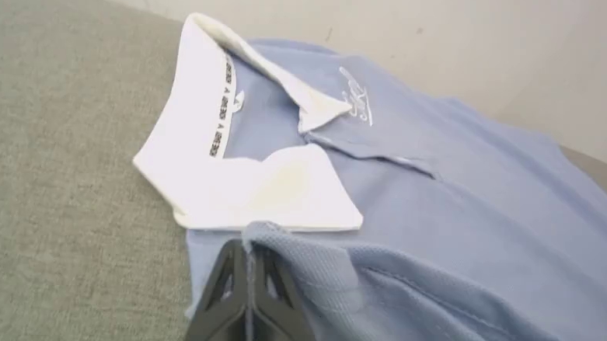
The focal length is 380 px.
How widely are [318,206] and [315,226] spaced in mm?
15

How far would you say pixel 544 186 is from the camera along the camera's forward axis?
1.271 ft

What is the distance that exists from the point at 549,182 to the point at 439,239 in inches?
8.30

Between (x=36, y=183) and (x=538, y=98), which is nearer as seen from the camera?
(x=36, y=183)

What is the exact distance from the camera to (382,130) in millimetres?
331

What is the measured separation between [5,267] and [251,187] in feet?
0.391

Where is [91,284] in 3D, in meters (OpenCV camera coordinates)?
(-0.092, 0.050, 0.154)

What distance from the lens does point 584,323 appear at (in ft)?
0.828

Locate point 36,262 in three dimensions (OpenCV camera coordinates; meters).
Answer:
(-0.115, 0.040, 0.151)

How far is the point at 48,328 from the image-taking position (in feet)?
0.451

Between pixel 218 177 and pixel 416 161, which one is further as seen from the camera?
pixel 416 161

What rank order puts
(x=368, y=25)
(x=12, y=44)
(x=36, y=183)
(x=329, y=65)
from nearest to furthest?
1. (x=36, y=183)
2. (x=12, y=44)
3. (x=329, y=65)
4. (x=368, y=25)

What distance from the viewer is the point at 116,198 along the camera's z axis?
0.619ft

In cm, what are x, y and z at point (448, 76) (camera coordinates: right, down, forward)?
(23.4, -15.2, 66.0)

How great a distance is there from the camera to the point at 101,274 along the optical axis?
0.159 meters

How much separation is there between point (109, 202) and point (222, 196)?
5.8cm

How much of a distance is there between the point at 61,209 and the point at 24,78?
0.390 ft

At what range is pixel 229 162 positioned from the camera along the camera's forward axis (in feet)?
0.720

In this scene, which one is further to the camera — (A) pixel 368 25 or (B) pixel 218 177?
(A) pixel 368 25

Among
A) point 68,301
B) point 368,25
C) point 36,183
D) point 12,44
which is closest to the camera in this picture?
point 68,301

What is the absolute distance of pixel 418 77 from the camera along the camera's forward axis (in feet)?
2.155

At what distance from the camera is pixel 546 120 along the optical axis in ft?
2.423

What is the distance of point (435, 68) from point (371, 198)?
467 millimetres
